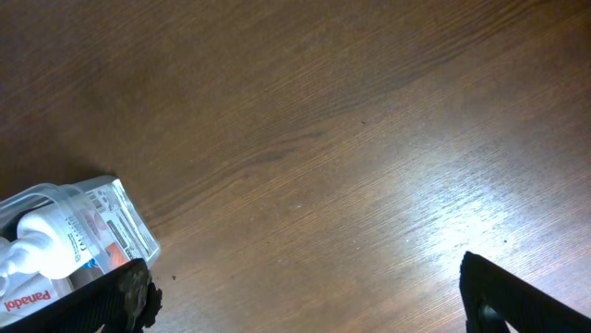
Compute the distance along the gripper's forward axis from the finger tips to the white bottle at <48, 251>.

Roughly 0.12 meters.

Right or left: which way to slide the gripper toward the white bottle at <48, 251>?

Left.

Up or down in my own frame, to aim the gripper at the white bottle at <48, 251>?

Down.

